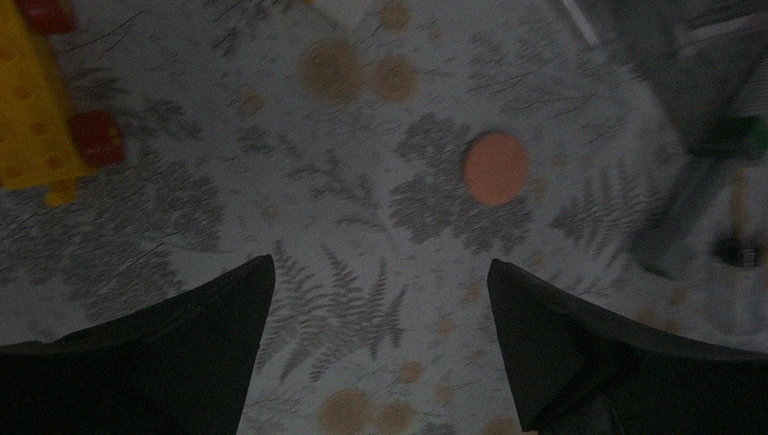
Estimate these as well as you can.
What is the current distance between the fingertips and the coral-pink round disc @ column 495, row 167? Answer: 16.6 centimetres
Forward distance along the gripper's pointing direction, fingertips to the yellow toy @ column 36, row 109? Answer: 6.8 centimetres
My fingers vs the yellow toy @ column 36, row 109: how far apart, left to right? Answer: left by 15.5 centimetres
